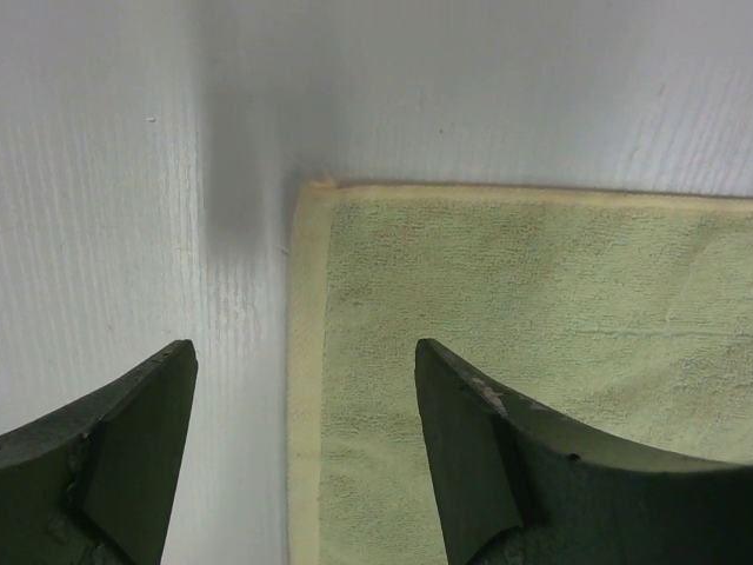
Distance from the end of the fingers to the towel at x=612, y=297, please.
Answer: around 5.0 in
